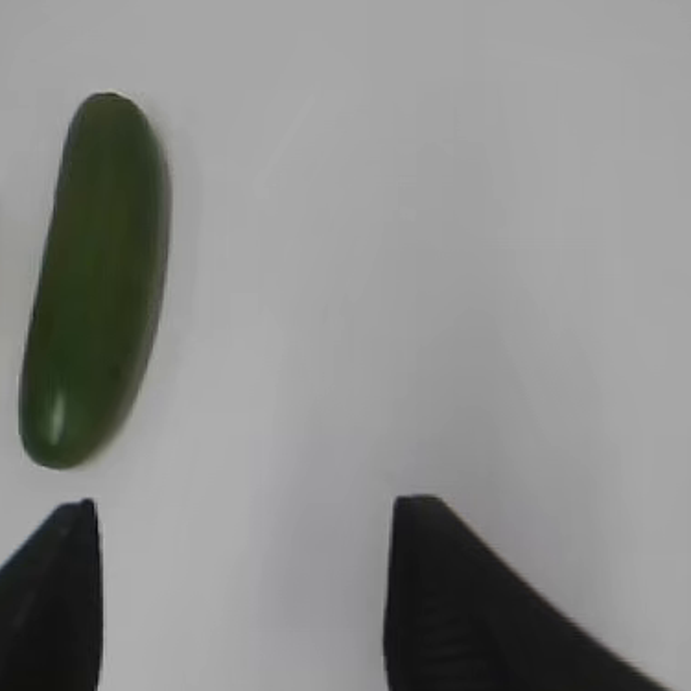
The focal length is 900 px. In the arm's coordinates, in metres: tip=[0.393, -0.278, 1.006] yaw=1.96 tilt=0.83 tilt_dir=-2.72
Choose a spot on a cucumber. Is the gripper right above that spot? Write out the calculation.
Cucumber: pixel (94, 312)
Where the gripper would land: (257, 690)
Gap right in the picture ≈ -0.064 m
Gap up in the picture ≈ 0.145 m
Picture right, in the arm's axes = (cos(yaw), sin(yaw)) = (cos(1.96), sin(1.96)) = (-0.379, 0.925)
Picture up, in the arm's axes = (-sin(yaw), cos(yaw)) = (-0.925, -0.379)
Move = gap right · picture right + gap up · picture up = -0.064 · (-0.379, 0.925) + 0.145 · (-0.925, -0.379) = (-0.110, -0.114) m
Goal = tip + move = (0.393, -0.278) + (-0.110, -0.114) = (0.283, -0.392) m
Length of the move = √((-0.110)² + (-0.114)²) = 0.158 m
Lined up (within 0.02 m)? 0.158 ≥ 0.02, so no
